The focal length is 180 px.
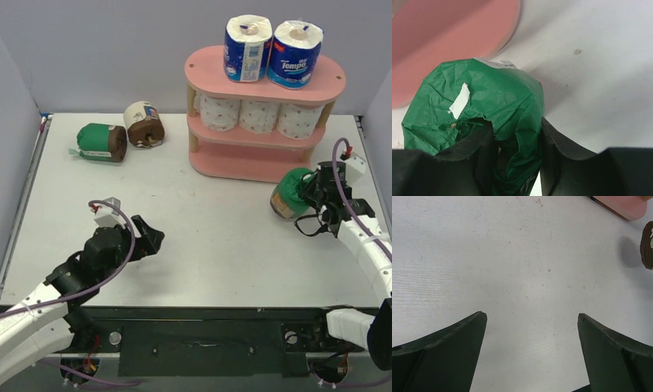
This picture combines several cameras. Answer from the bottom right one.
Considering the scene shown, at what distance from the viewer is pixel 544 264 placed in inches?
12.37

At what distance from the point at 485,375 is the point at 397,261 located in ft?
0.581

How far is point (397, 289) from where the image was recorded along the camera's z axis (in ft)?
0.686

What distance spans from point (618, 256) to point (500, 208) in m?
0.324

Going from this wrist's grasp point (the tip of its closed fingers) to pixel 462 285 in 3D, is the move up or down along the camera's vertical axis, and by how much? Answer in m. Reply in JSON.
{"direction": "up", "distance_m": 0.030}

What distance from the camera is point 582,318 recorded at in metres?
0.130

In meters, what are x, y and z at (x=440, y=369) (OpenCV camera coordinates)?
(-0.038, 0.035, 0.085)

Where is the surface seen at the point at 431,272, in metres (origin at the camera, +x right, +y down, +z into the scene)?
(-0.112, -0.026, 0.227)

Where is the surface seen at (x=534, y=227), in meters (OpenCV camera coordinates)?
(0.023, -0.117, 0.313)

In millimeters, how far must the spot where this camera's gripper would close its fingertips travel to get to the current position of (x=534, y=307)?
146

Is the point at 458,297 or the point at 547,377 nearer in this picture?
the point at 458,297

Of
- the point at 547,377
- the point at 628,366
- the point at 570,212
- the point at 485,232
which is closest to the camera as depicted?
the point at 628,366

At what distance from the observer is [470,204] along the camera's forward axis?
262 mm

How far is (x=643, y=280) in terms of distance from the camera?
48.5 cm

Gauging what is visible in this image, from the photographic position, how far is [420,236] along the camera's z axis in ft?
0.743

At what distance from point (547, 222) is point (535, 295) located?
143mm

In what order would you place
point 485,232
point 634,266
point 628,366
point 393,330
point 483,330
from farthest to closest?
point 634,266 > point 485,232 > point 393,330 > point 483,330 > point 628,366

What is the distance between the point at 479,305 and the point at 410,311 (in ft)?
0.260

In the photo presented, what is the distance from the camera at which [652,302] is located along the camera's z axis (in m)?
0.497

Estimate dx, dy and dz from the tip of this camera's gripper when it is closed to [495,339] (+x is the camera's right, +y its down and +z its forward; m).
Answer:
(-0.046, 0.046, 0.107)

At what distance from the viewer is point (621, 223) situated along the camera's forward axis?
458mm

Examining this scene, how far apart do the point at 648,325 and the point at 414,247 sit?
1.873 feet

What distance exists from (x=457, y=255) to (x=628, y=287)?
41.8 centimetres

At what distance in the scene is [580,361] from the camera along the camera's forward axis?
330 millimetres

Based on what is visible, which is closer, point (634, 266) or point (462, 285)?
point (462, 285)

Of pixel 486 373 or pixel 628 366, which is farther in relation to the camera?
pixel 486 373

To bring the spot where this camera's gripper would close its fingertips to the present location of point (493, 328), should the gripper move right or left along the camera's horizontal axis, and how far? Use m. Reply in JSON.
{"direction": "left", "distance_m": 0.048}
